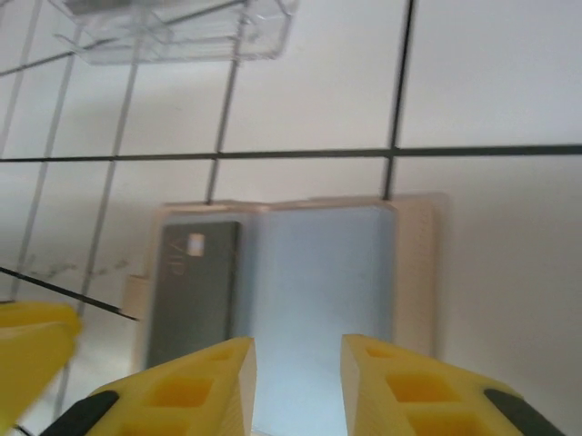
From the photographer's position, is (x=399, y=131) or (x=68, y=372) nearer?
(x=399, y=131)

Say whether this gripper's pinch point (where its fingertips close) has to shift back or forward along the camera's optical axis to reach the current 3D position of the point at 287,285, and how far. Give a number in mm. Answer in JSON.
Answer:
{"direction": "forward", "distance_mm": 65}

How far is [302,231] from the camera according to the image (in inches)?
6.38

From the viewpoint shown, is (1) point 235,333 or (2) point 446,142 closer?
(2) point 446,142

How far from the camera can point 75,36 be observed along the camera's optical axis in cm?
32.0

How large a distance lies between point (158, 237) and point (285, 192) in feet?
0.262

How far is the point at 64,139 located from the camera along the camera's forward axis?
29.7 cm

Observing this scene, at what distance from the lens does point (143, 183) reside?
233mm

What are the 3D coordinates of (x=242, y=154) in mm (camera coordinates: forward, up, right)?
(195, 36, -26)

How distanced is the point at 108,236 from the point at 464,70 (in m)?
0.228

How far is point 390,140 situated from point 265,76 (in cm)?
8.4

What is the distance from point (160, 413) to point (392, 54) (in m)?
0.162

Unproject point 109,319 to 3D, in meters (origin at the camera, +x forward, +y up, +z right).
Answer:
(0.226, -0.062, -0.115)

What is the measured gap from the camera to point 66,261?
10.37 inches

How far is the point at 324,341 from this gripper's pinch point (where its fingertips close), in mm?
56

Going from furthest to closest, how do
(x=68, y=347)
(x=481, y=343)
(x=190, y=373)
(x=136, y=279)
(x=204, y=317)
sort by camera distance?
(x=136, y=279), (x=204, y=317), (x=68, y=347), (x=481, y=343), (x=190, y=373)

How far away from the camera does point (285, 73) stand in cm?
19.0

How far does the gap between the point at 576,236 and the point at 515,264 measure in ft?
0.065

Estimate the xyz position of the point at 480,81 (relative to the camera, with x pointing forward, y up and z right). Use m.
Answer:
(0.139, 0.055, 0.074)

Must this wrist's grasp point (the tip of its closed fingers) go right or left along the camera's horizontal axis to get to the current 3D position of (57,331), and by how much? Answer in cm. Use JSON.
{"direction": "left", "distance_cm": 9.6}

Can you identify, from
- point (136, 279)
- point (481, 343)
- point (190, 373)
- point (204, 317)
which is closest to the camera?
point (190, 373)

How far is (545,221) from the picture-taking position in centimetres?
12.0

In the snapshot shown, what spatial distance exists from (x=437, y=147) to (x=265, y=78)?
102mm

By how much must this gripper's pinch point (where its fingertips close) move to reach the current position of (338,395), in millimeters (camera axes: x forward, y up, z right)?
(46, -33, 17)

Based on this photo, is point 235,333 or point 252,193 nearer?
point 235,333

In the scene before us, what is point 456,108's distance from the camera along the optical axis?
14.2 cm

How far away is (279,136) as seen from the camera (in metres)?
0.184
